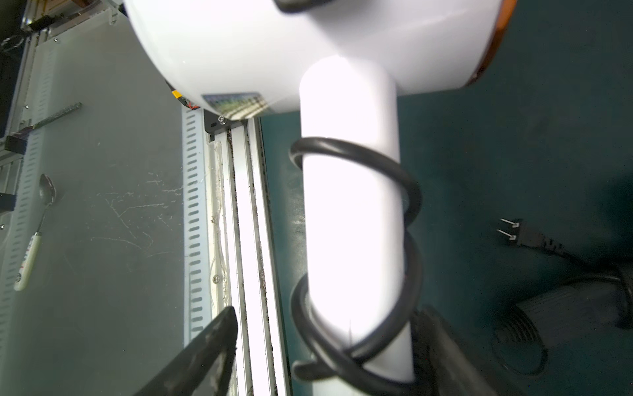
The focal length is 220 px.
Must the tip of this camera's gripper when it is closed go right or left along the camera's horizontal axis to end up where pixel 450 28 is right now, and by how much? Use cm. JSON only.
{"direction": "right", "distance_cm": 3.4}

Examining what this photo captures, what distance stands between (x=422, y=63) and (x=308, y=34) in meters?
0.04

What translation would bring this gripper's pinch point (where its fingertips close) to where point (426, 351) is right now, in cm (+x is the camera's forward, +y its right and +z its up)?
(-2.0, 3.4, 0.1)

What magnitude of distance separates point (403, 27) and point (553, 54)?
1.157 feet

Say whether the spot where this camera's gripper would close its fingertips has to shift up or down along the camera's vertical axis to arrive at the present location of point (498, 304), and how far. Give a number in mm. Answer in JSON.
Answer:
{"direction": "down", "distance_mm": 55}

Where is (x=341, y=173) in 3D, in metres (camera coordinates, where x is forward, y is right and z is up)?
(0.068, 0.005, 0.005)

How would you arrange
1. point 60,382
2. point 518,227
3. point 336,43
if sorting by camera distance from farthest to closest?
point 60,382 → point 518,227 → point 336,43

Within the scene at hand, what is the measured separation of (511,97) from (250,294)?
0.40 metres

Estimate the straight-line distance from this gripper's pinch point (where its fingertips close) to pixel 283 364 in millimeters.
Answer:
219

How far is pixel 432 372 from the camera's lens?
71 mm

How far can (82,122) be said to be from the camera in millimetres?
457

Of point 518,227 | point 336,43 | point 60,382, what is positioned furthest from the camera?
point 60,382

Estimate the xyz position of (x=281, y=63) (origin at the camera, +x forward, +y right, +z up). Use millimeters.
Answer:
(71, -14, 39)

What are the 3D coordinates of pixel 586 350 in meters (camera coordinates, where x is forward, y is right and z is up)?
(0.203, 0.239, -0.135)

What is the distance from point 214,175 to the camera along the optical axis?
34.7 centimetres

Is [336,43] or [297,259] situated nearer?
[336,43]

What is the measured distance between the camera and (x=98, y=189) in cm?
39.9

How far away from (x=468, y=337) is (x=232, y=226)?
1.006ft

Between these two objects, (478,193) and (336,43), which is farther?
(478,193)

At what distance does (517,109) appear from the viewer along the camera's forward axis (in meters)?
0.27

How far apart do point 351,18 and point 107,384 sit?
483mm

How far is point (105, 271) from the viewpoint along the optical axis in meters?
0.35

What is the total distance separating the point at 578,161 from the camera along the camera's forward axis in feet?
0.78

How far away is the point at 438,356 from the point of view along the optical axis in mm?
69

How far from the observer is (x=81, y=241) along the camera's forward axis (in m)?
0.38

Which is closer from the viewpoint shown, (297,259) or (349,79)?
(349,79)

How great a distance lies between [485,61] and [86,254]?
55.4 cm
